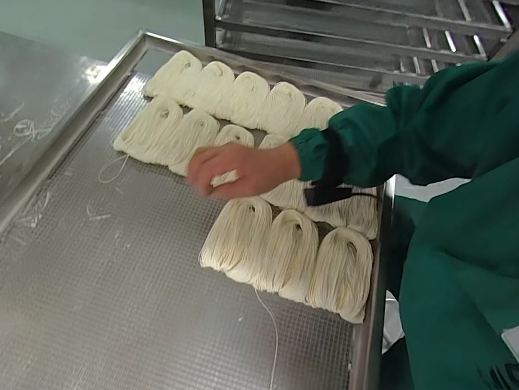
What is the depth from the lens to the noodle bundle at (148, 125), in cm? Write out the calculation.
Edges: (167, 97), (131, 157)
Physical span across the line of sight: about 13.0 cm
Span in pixels = sqrt((167 - 131)^2 + (157 - 97)^2) = 70 px
Focal length: about 300 px
Distance = focal length * physical span / span in pixels = 300 * 13.0 / 70 = 55.7 cm
